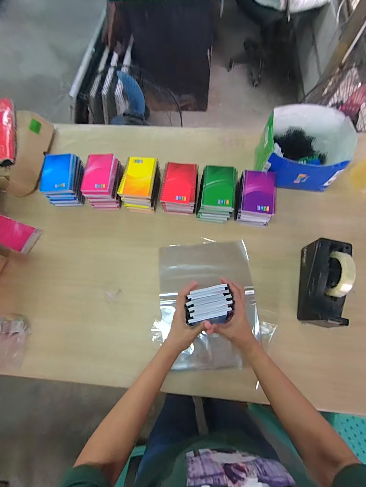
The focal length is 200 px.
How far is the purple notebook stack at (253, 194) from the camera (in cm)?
60.1
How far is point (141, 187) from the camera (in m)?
0.59
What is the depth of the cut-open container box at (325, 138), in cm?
62.0
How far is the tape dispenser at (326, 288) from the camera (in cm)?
50.4
